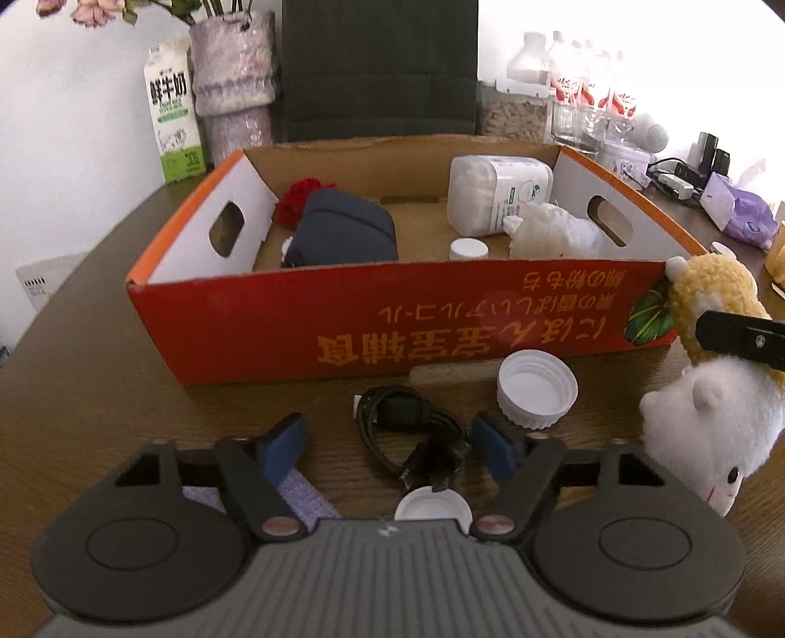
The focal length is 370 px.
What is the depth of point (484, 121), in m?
0.43
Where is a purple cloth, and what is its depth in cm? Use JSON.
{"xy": [304, 496], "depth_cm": 13.6}
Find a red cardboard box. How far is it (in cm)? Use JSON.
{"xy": [344, 319], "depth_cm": 15.7}
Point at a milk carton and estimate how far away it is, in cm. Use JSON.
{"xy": [174, 113], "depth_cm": 40.7}
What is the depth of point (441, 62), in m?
0.37
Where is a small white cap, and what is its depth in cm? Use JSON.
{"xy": [469, 249], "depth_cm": 26.2}
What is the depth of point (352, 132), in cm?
43.9
